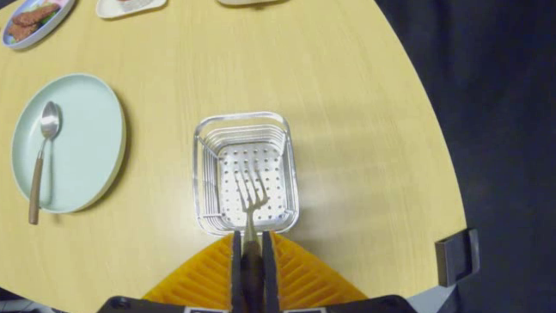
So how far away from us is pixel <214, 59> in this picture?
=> 13.3 in
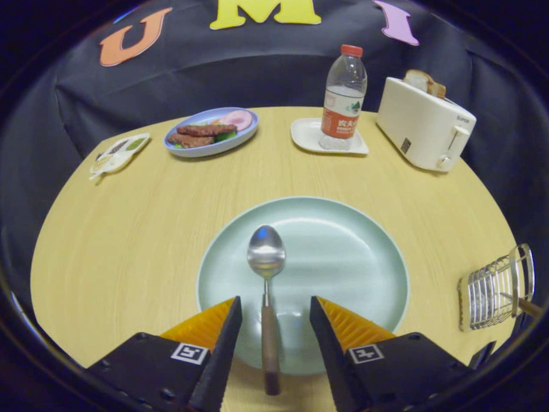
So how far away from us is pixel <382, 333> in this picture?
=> 2.9 in
